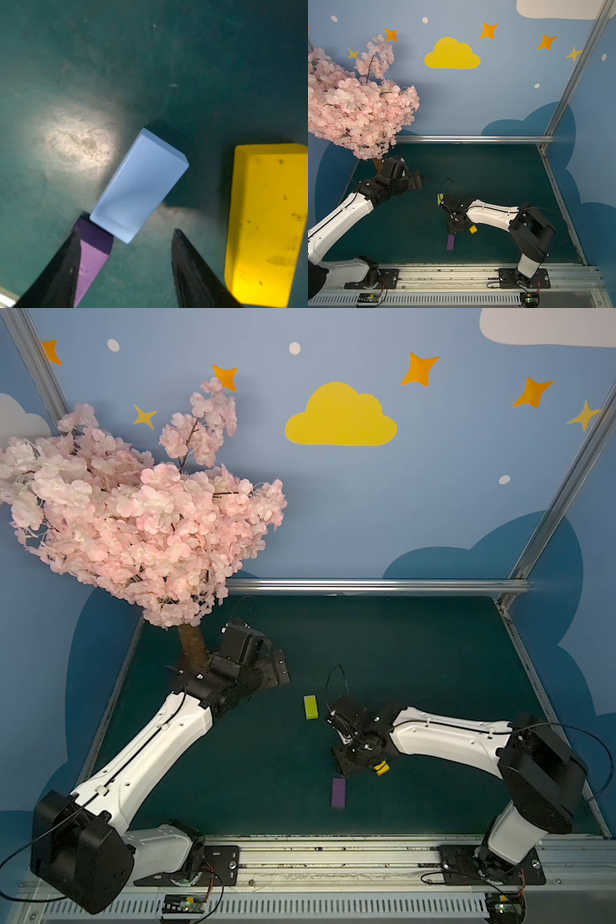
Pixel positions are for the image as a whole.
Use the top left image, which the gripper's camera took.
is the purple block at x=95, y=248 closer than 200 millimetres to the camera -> yes
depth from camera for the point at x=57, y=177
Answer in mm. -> It's 106 millimetres away.
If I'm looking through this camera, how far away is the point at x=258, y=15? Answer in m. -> The depth is 0.09 metres.
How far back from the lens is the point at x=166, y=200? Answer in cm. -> That's 11 centimetres.
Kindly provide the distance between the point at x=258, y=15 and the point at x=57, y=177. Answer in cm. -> ~13 centimetres
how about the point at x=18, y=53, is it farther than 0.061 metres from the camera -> yes
